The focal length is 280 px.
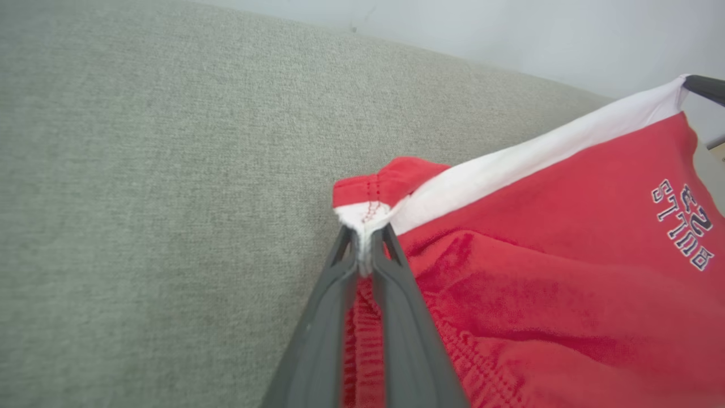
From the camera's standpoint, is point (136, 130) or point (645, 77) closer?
point (136, 130)

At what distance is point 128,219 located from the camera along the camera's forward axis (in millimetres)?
101

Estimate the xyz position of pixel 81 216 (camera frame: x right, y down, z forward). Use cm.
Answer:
(-10.2, 0.7, 9.7)

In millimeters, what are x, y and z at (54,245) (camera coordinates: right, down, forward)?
(-106, 17, 90)

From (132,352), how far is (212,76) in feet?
0.42

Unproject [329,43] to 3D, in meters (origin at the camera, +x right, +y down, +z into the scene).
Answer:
(-0.022, -0.108, 0.195)

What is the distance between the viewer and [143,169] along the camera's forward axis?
11.1 centimetres

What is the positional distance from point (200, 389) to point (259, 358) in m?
0.02

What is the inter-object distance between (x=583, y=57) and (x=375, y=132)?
52.0 cm

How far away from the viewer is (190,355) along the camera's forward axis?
0.09 metres

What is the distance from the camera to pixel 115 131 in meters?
0.12

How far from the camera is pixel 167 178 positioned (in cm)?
11.2

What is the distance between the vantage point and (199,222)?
0.11 m

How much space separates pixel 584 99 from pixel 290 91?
0.32 meters

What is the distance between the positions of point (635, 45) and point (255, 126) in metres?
0.64

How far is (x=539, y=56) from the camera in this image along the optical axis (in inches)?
17.71

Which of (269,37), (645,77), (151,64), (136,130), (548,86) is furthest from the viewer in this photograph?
(645,77)

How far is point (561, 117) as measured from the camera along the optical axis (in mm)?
245

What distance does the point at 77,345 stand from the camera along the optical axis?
8.1 centimetres

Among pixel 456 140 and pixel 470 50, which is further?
pixel 470 50

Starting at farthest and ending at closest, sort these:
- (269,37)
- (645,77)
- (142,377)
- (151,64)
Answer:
(645,77), (269,37), (151,64), (142,377)

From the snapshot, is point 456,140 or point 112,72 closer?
point 112,72

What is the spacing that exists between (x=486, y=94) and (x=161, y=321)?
247mm
